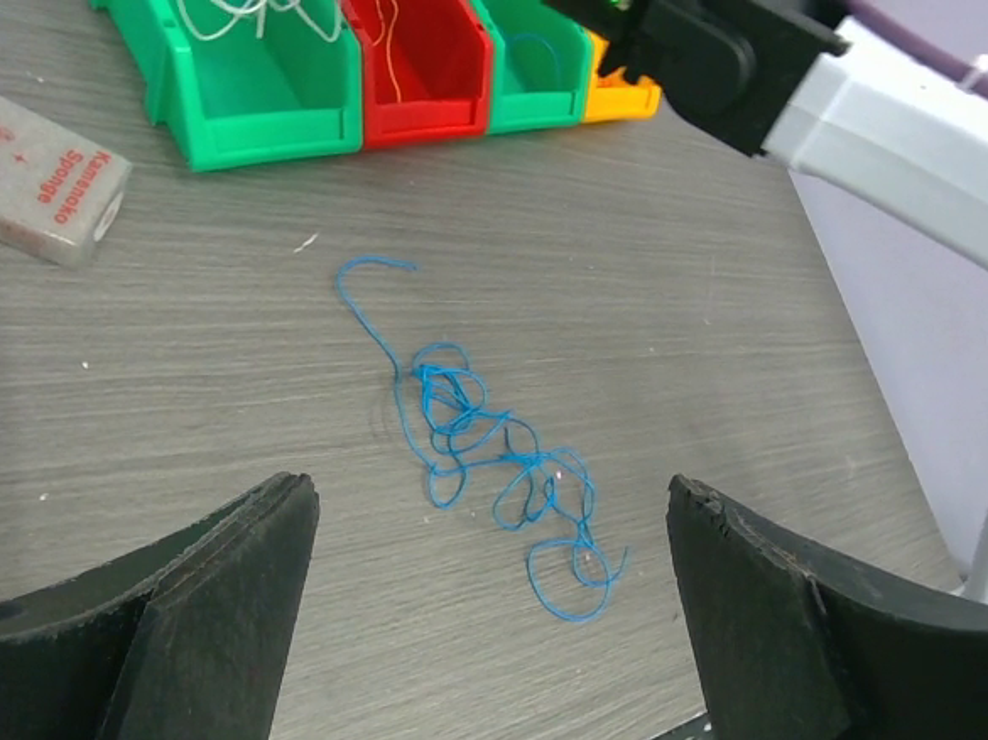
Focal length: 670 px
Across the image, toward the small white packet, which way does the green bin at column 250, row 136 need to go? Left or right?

left

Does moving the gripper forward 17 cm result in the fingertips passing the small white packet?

Nope.

